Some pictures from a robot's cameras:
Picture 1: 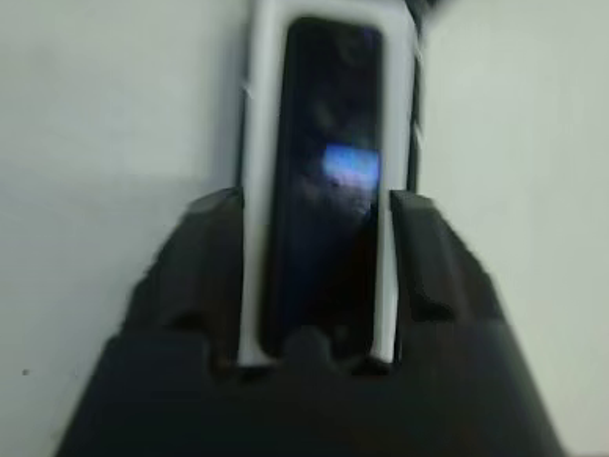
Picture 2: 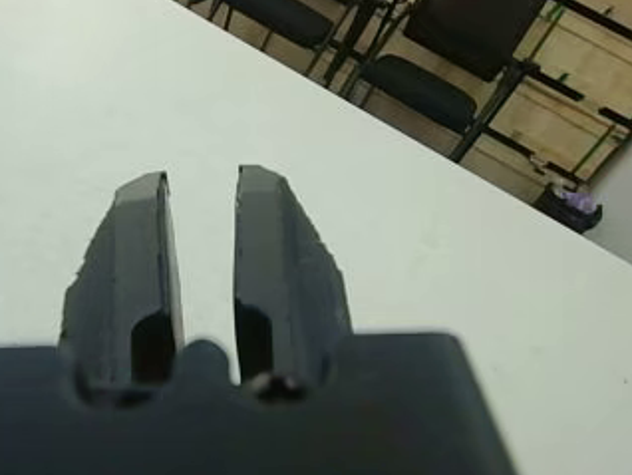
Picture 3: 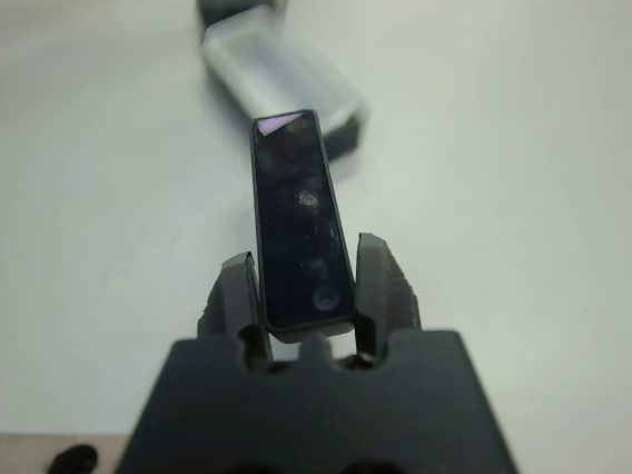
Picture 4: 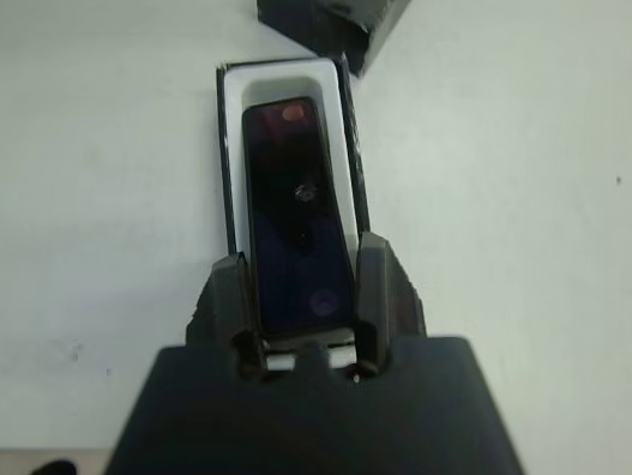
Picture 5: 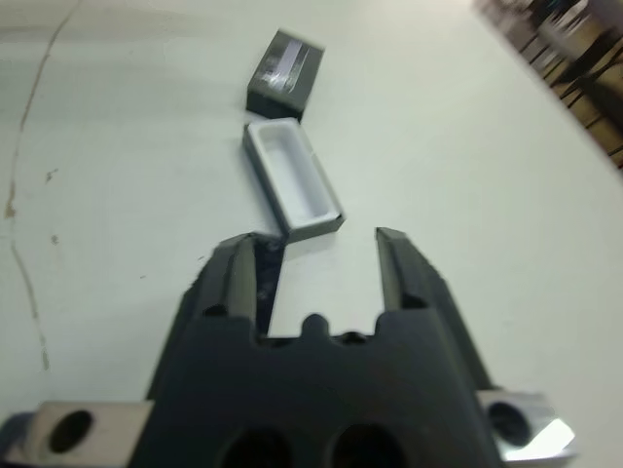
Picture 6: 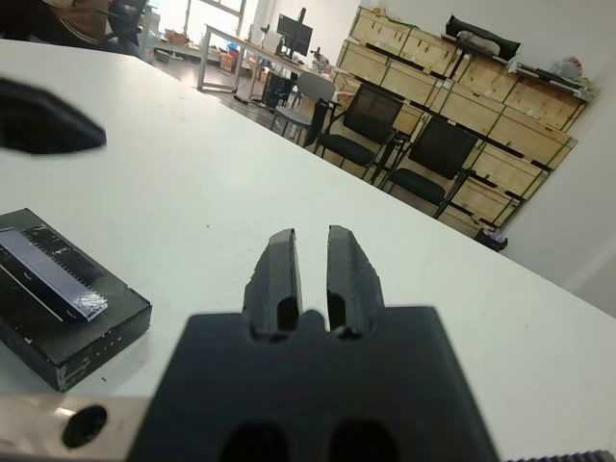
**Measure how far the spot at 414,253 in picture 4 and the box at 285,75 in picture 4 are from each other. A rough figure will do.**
9cm.

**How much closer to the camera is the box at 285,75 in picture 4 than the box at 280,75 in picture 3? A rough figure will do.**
5cm.

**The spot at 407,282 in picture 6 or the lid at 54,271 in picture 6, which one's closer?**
The lid at 54,271 in picture 6.

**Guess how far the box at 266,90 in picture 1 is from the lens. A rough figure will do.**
12cm.

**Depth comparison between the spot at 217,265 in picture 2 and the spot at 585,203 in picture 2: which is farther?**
The spot at 585,203 in picture 2.

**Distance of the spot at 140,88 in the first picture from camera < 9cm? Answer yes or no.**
No.

